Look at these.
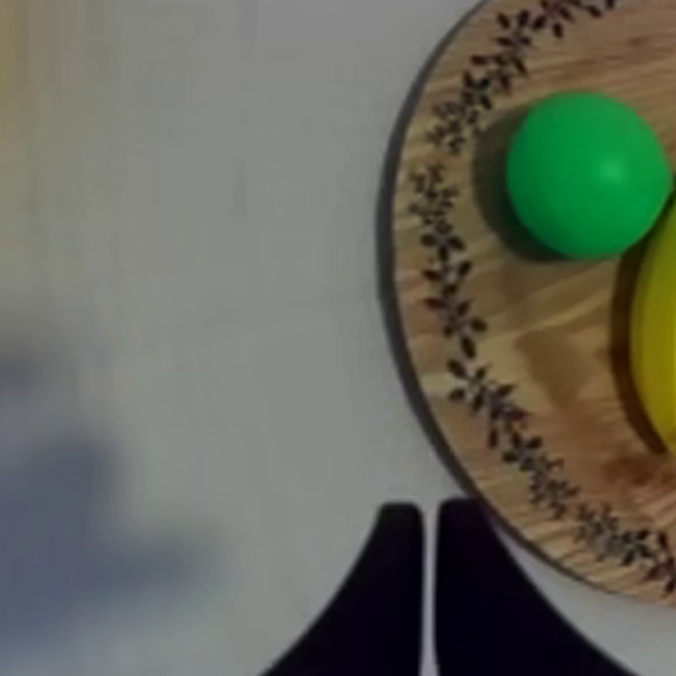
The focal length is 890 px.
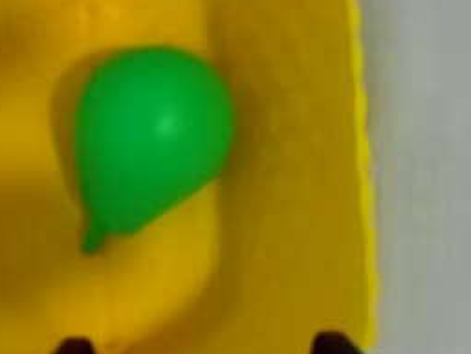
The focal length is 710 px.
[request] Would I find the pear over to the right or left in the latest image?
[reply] Left
